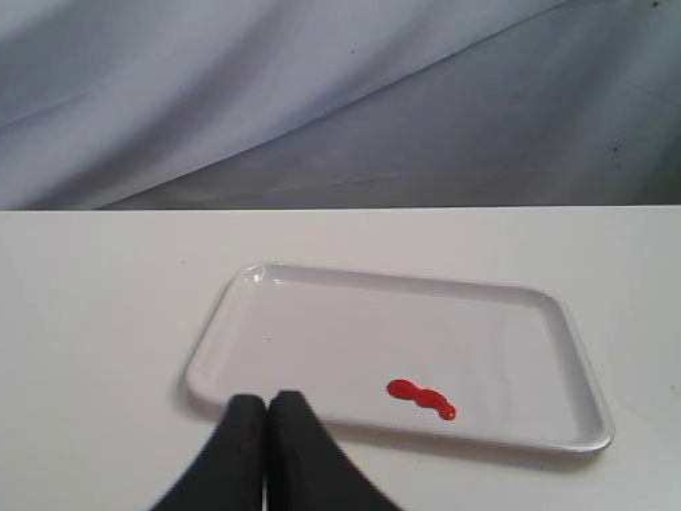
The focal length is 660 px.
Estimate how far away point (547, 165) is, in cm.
120.5
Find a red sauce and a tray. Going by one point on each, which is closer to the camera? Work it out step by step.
Red sauce: pixel (422, 397), depth ≈ 43.0 cm
Tray: pixel (530, 335), depth ≈ 49.1 cm
Compare the depths: 43.0 < 49.1
Closer to the camera: red sauce
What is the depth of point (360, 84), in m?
1.061
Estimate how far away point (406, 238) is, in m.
0.640
